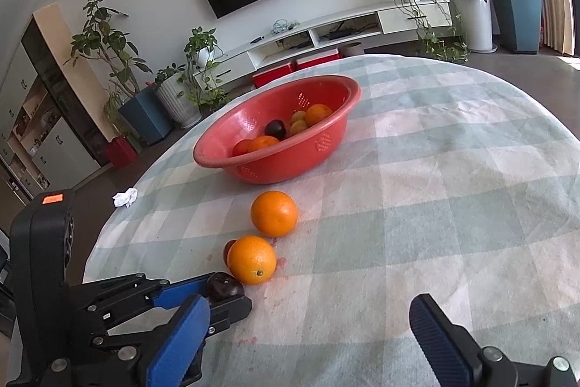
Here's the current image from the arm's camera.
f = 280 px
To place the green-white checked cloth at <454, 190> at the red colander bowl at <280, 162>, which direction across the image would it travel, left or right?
left
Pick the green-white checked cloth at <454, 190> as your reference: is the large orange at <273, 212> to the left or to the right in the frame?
left
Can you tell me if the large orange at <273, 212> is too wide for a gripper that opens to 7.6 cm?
nope
